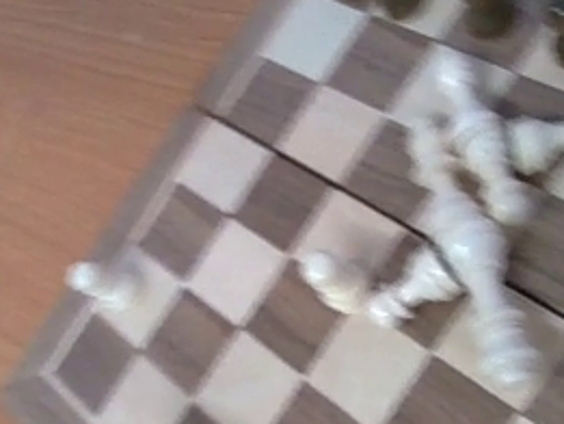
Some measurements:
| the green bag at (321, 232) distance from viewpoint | not in this picture |
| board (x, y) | (258, 381) |
